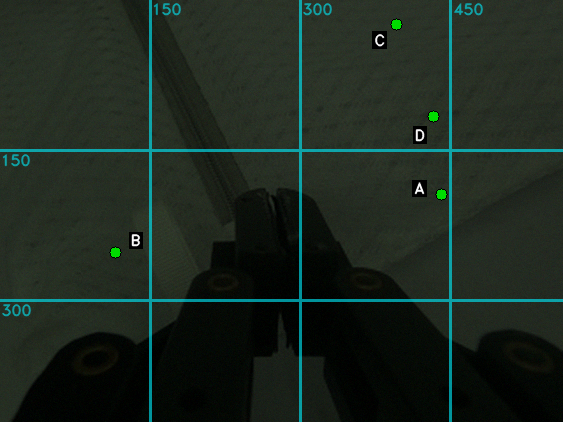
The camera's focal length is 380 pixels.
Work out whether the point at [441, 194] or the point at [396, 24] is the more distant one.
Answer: My answer is the point at [396, 24].
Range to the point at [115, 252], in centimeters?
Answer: Somewhere near 10 cm.
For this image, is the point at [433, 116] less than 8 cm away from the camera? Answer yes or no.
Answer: no
